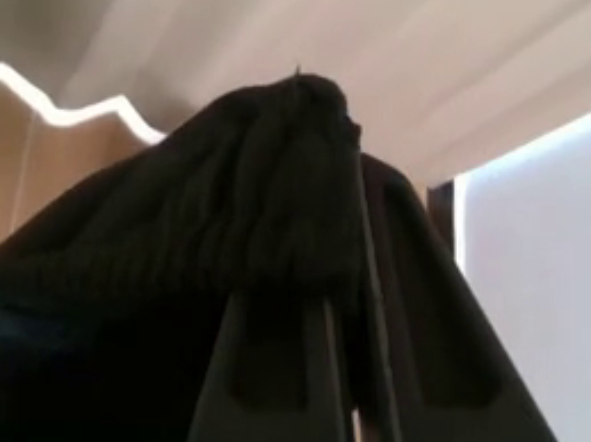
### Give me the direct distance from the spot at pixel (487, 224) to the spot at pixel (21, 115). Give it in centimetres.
It's about 83.6 centimetres.

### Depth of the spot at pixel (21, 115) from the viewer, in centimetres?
It's about 120.0 centimetres away.

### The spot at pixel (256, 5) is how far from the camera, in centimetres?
Its depth is about 95.5 centimetres.

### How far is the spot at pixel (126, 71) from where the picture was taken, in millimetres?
Maybe 1128 millimetres.

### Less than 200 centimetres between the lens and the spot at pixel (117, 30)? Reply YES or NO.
YES.

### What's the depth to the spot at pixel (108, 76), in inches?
Looks like 45.0 inches.

